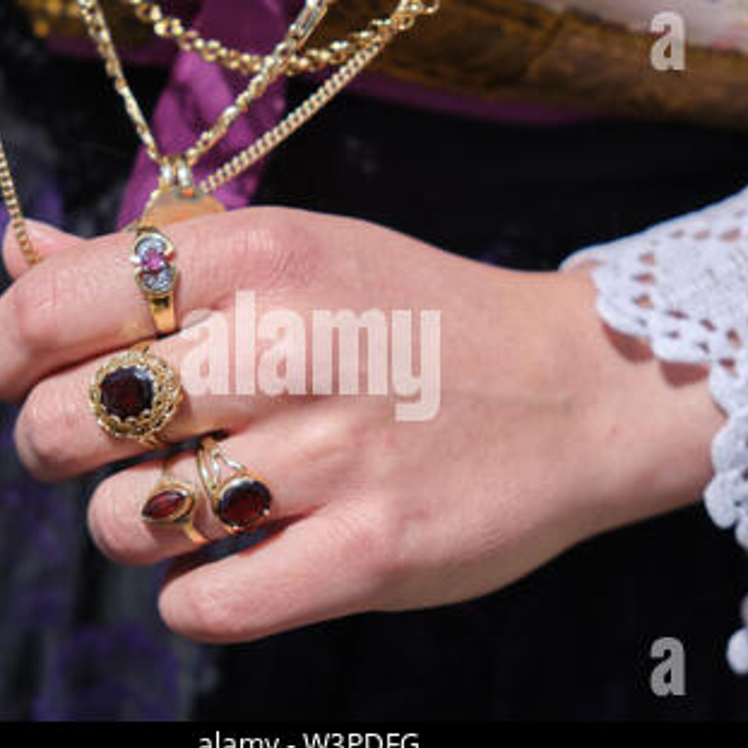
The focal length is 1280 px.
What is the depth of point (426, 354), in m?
0.228
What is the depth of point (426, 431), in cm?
22.7
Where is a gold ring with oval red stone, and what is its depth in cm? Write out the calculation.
Location: (135, 395)
Endpoints: (135, 345), (140, 441)
Apparent span = sqrt((140 - 135)^2 + (441 - 345)^2) = 96 px
Actual span ≈ 1.6 cm
Distance from the camera = focal length * actual span / apparent span = 1280 * 1.6 / 96 = 21.3 cm
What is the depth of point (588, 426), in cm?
24.2
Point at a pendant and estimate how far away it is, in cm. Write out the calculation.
Location: (176, 205)
Endpoints: (143, 212), (217, 200)
Apparent span = sqrt((217 - 143)^2 + (212 - 200)^2) = 75 px
Actual span ≈ 1.4 cm
Distance from the camera = focal length * actual span / apparent span = 1280 * 1.4 / 75 = 23.9 cm
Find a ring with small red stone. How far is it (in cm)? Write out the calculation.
Location: (155, 275)
Endpoints: (145, 224), (169, 333)
Apparent span = sqrt((169 - 145)^2 + (333 - 224)^2) = 112 px
Actual span ≈ 1.9 cm
Distance from the camera = focal length * actual span / apparent span = 1280 * 1.9 / 112 = 21.7 cm
